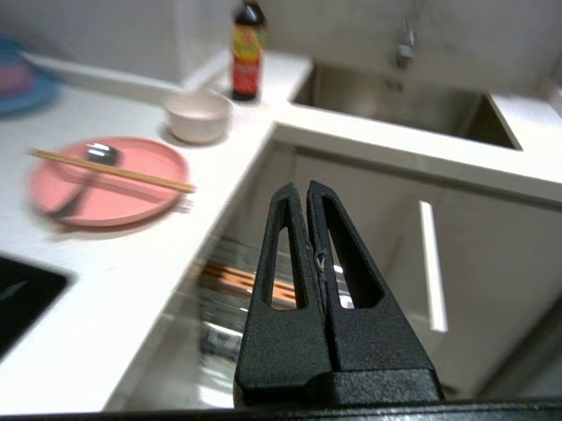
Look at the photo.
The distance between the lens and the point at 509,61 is 115.7 cm.
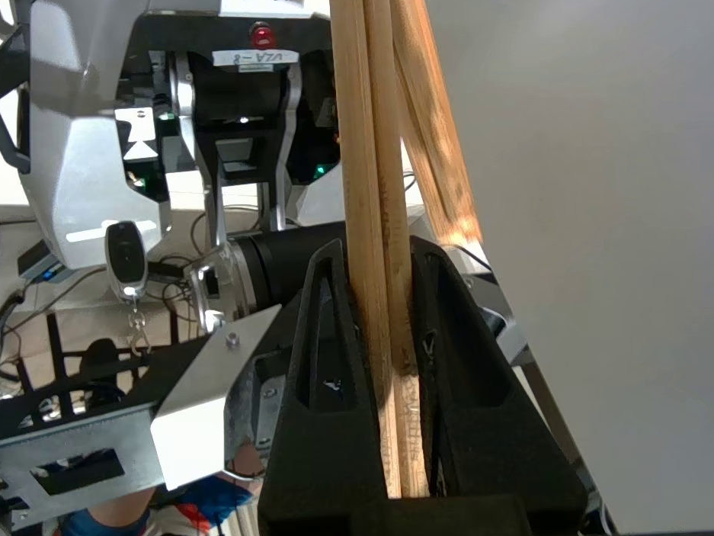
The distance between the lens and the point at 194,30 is 50.2 cm.
